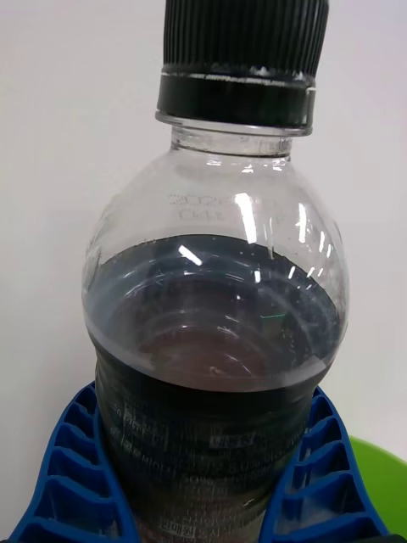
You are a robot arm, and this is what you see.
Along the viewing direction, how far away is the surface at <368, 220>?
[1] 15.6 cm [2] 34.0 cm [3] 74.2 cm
[2]
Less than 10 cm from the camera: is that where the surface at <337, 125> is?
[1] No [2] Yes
[1]
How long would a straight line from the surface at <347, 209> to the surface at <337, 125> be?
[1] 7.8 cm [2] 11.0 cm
[1]
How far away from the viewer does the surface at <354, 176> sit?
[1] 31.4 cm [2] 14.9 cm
[1]
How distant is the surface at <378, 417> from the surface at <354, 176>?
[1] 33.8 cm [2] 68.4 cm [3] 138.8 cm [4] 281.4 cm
[1]
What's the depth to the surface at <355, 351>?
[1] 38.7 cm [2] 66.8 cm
[1]
